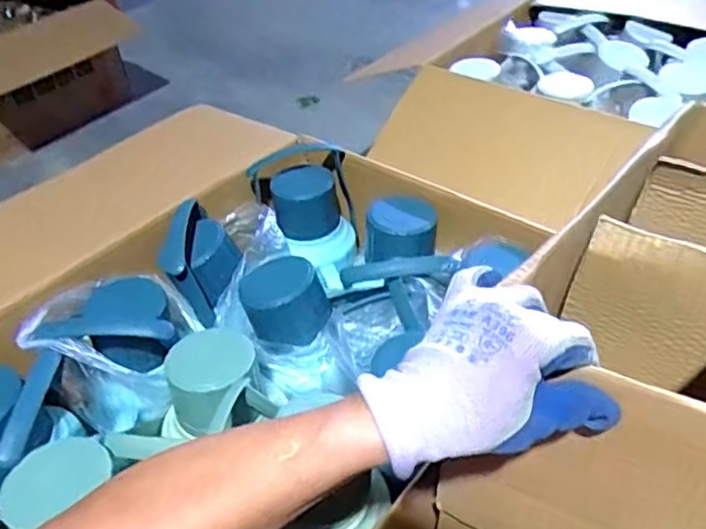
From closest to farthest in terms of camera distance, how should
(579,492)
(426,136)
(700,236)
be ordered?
(579,492)
(700,236)
(426,136)

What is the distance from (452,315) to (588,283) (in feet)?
0.665

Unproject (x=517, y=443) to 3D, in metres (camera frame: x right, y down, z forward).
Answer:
(0.087, 0.095, 0.325)

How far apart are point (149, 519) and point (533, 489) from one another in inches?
10.43

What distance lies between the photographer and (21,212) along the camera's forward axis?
36.37 inches

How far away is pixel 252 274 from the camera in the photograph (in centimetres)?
80.8

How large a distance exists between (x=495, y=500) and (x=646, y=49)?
3.575 ft

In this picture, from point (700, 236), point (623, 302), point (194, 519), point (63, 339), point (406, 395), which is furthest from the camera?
point (63, 339)

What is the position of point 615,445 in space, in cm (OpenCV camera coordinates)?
(15.7, 10.8, 36.4)

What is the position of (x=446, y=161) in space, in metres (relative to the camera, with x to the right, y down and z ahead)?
(0.177, -0.194, 1.145)

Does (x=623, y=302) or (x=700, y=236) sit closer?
(x=623, y=302)

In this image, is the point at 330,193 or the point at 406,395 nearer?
the point at 406,395

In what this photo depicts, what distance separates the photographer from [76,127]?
2.190 m

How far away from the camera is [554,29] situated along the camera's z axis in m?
1.317

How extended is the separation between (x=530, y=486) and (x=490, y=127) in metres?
0.805

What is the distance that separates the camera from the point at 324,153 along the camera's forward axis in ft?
3.293

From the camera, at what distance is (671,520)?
380mm

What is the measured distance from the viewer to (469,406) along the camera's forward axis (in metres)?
0.317

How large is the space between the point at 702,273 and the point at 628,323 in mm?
75

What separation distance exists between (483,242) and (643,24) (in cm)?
83.3

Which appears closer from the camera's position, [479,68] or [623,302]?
[623,302]

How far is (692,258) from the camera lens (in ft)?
1.461

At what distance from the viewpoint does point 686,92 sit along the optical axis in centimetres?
107.7
